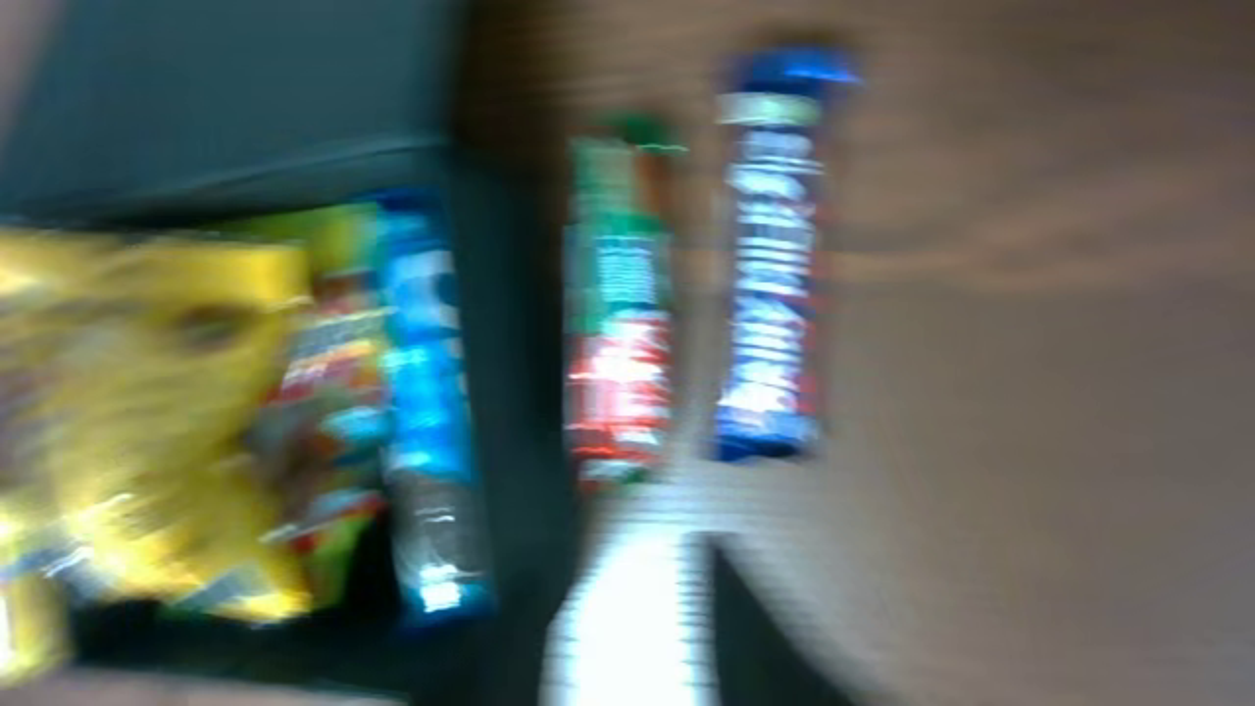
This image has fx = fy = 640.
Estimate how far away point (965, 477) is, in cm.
23.4
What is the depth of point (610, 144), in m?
0.220
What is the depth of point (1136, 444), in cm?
21.8
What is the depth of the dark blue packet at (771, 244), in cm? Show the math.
Real span ≈ 14.2 cm
Edge pixels: (748, 455), (793, 47)
Span in pixels = √((793 − 748)² + (455 − 47)²) = 410 px
Distance from the camera = focal length × real span ÷ span in pixels = 640 × 14.2 ÷ 410 = 22.2 cm
